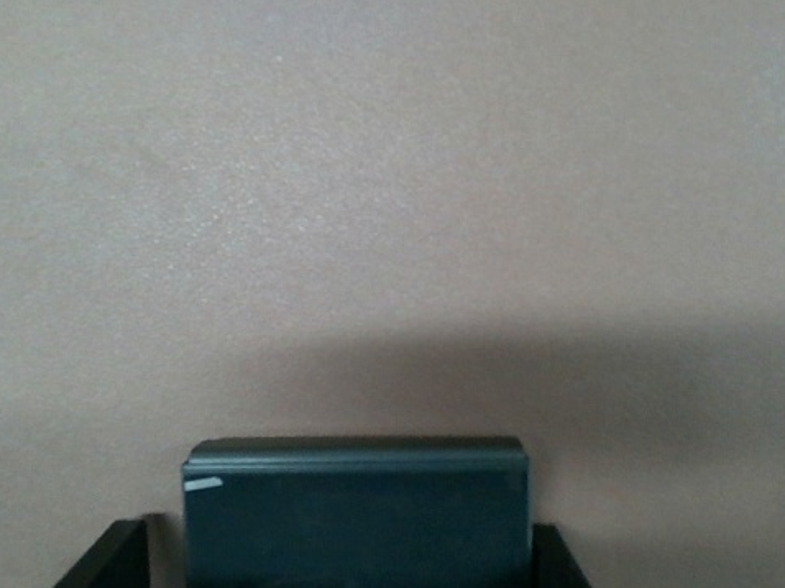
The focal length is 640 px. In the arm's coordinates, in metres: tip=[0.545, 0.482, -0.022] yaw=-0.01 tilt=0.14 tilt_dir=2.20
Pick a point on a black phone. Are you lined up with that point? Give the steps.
Black phone: at (353, 519)
Spot straight below the gripper: (339, 539)
Error right in the image ~ 0.008 m
Error up in the image ~ 0.017 m
Image right, in the arm's axes = (cos(yaw), sin(yaw)) = (cos(-0.01), sin(-0.01)) = (1.000, -0.010)
Image up, in the arm's axes = (-sin(yaw), cos(yaw)) = (0.010, 1.000)
Move = error right * image right + error up * image up = 0.008 * (1.000, -0.010) + 0.017 * (0.010, 1.000) = (0.008, 0.017) m
Target = tip + move = (0.545, 0.482) + (0.008, 0.017) = (0.553, 0.499) m
Length of the move = sqrt(0.008**2 + 0.017**2) = 0.019 m
Lined up (within 0.02 m)? 0.019 < 0.02, so yes
